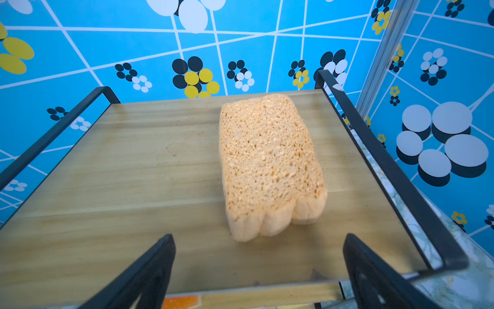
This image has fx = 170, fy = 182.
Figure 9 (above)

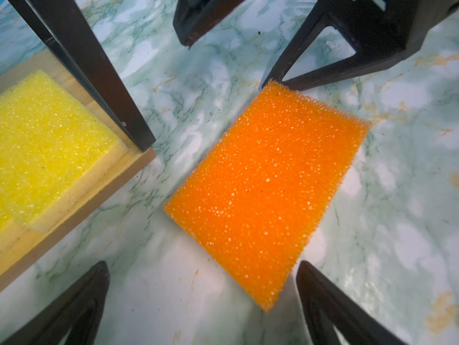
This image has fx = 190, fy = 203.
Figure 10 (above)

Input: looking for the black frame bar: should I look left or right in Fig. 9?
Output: Right
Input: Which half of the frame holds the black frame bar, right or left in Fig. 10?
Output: Left
